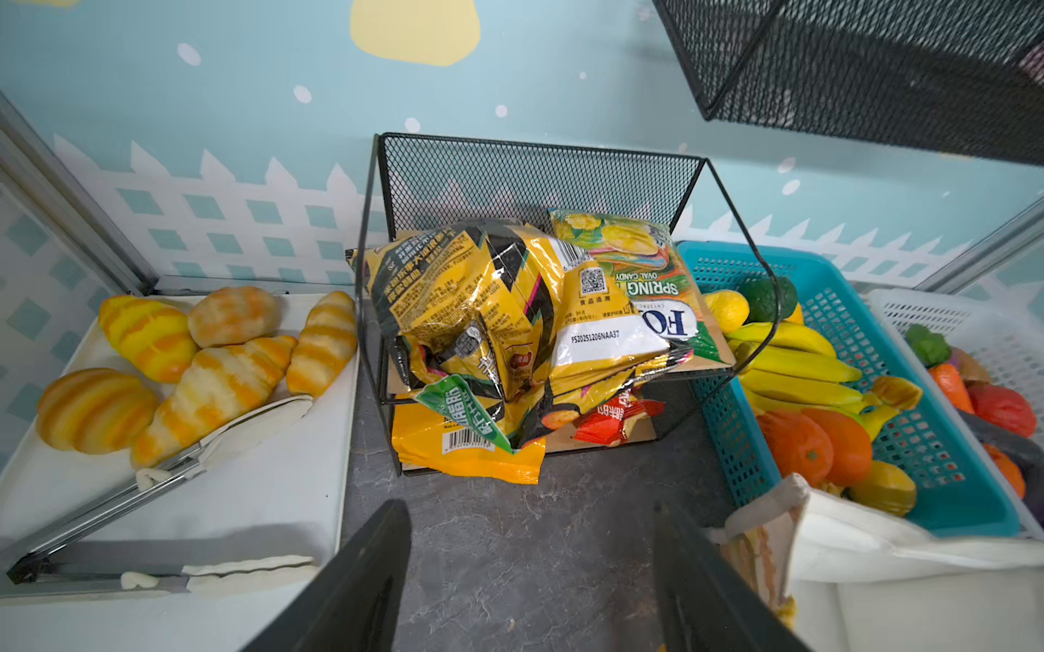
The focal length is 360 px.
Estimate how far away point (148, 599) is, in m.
0.286
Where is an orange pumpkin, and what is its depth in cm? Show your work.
Position in the image: (799, 442)
Endpoints: (773, 456), (826, 433)
Size in the image = sqrt((826 - 773)**2 + (456 - 433)**2) = 58 px
Actual size ~ 5.4 cm
Depth = focal length * actual size / size in the image = 360 * 5.4 / 58 = 33.5 cm
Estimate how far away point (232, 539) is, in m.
0.316
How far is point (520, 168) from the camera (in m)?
0.410
